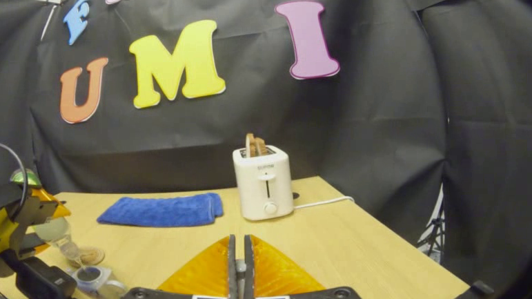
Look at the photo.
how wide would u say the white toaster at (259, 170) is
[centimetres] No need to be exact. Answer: 12 cm
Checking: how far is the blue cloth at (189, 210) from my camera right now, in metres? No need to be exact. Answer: 0.54 m
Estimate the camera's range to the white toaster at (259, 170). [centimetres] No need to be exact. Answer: 47 cm
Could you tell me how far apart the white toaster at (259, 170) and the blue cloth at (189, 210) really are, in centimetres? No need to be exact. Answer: 24 cm
